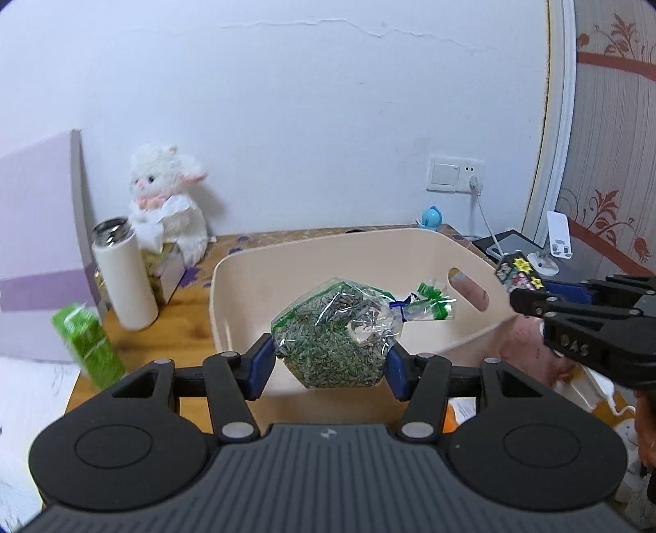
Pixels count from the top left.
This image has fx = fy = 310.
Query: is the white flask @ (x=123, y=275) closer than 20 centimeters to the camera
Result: no
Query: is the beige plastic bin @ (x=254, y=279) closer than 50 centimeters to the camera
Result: yes
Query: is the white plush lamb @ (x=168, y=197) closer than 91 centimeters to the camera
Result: yes
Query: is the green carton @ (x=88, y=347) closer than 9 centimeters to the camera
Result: no
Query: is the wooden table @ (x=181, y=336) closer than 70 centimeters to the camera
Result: yes
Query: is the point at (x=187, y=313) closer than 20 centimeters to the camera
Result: no
